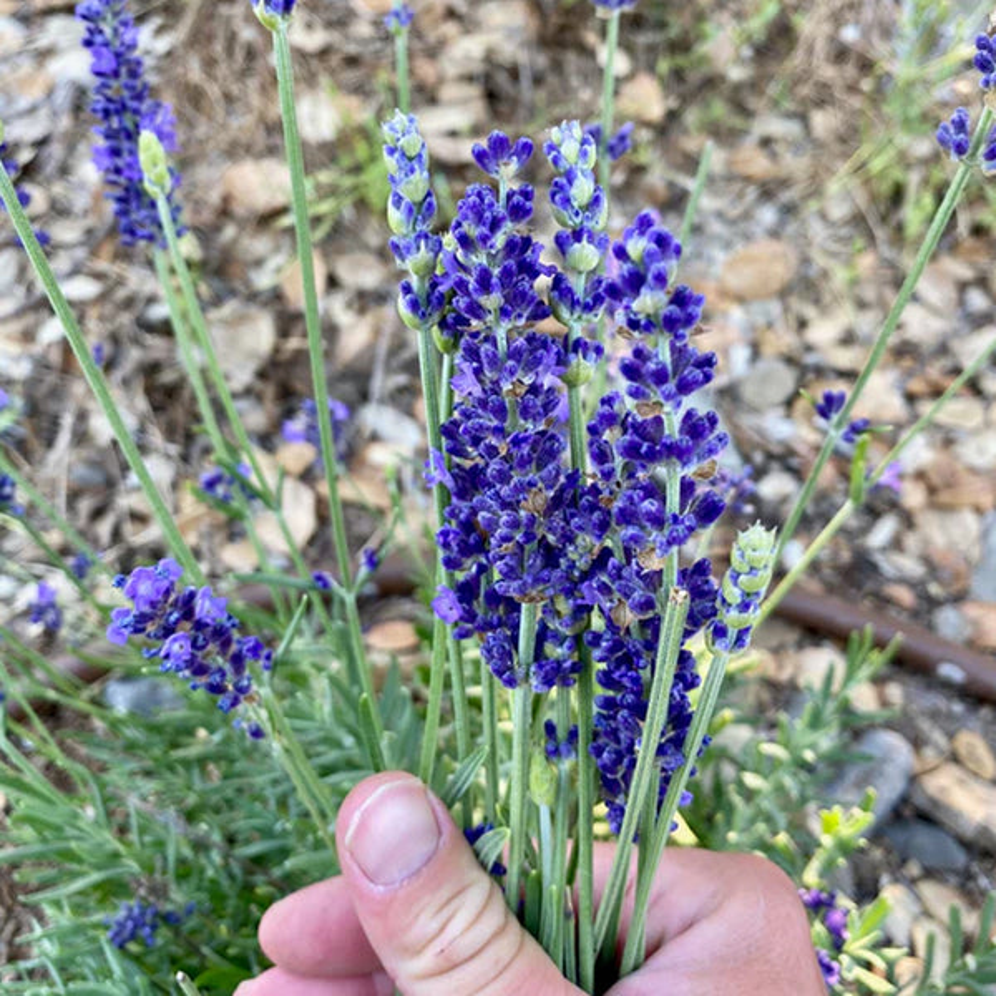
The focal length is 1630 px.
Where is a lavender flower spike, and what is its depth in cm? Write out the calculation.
Pixel: (744, 588)
Edges: (726, 651), (761, 525)
Size in the image = √((761 - 726)² + (651 - 525)²) = 131 px
True size ≈ 2.4 cm
Distance = focal length · true size / size in the image = 1630 · 2.4 / 131 = 29.9 cm
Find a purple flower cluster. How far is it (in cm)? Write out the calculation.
Pixel: (532, 467)
Edges: (551, 138), (616, 830)
Size in the image = √((616 - 551)² + (830 - 138)²) = 695 px
True size ≈ 12.6 cm
Distance = focal length · true size / size in the image = 1630 · 12.6 / 695 = 29.6 cm
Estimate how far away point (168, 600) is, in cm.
33.2
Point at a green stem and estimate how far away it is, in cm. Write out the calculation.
Pixel: (317, 349)
Edges: (278, 25), (377, 732)
Size in the image = √((377 - 278)² + (732 - 25)²) = 714 px
True size ≈ 14.7 cm
Distance = focal length · true size / size in the image = 1630 · 14.7 / 714 = 33.6 cm
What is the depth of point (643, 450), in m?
0.286
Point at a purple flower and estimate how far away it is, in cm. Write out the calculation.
Pixel: (190, 634)
Edges: (120, 575), (261, 731)
Size in the image = √((261 - 120)² + (731 - 575)²) = 210 px
True size ≈ 4.4 cm
Distance = focal length · true size / size in the image = 1630 · 4.4 / 210 = 34.2 cm
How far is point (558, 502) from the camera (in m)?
0.302
